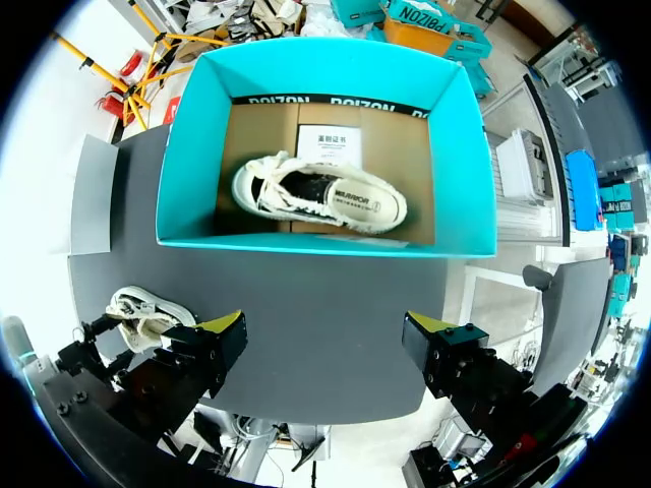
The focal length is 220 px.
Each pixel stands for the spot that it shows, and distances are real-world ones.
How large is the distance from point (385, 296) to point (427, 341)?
0.280 meters

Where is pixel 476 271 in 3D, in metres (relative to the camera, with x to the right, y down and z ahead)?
(0.837, 0.171, 0.981)

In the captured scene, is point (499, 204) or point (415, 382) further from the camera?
point (499, 204)

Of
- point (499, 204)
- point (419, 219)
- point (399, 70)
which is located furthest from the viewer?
point (499, 204)

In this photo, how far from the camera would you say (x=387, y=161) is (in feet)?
1.130

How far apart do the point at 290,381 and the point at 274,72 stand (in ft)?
1.815

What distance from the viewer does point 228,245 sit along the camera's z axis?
191 mm

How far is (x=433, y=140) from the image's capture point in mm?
330

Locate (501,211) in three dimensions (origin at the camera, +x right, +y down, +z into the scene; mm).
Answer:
(1066, -179, 976)

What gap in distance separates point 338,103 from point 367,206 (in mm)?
203

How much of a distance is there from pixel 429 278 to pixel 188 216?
402mm

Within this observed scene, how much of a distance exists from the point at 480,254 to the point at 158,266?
551 mm

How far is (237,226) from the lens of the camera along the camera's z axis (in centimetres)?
34.5

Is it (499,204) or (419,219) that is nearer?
(419,219)

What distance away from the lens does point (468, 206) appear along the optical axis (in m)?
0.250

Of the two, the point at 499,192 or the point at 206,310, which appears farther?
the point at 499,192

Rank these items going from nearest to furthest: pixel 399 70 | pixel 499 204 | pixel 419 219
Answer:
1. pixel 399 70
2. pixel 419 219
3. pixel 499 204

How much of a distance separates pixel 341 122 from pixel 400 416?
0.642 meters

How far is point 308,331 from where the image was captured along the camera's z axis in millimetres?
350

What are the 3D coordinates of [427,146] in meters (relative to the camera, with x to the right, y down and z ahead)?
(0.189, -0.177, 0.343)

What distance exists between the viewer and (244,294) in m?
0.349

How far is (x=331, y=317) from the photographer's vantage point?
1.148 ft

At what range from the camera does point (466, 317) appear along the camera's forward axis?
1032 mm
